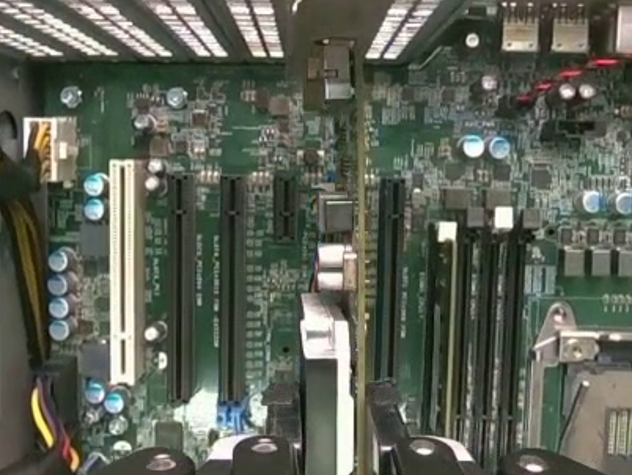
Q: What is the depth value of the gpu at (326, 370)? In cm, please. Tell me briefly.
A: The gpu at (326, 370) has a depth from the camera of 13.7 cm.
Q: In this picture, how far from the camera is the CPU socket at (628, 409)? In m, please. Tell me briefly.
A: The distance between the lens and the CPU socket at (628, 409) is 0.252 m.
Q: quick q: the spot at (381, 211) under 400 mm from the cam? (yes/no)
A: Yes.
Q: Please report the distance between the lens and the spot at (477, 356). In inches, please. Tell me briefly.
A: The spot at (477, 356) lies at roughly 9.8 in from the camera.
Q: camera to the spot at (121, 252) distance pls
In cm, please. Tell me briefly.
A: The range from the camera to the spot at (121, 252) is 23.2 cm.
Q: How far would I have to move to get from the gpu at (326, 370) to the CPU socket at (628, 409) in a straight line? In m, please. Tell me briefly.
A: Between the gpu at (326, 370) and the CPU socket at (628, 409), the distance is 0.172 m.
